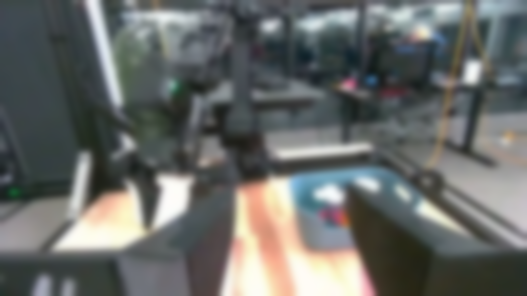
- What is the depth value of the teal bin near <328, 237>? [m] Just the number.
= 0.41
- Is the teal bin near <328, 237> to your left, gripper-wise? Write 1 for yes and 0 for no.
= 0
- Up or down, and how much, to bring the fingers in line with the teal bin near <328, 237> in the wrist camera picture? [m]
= 0.22 down
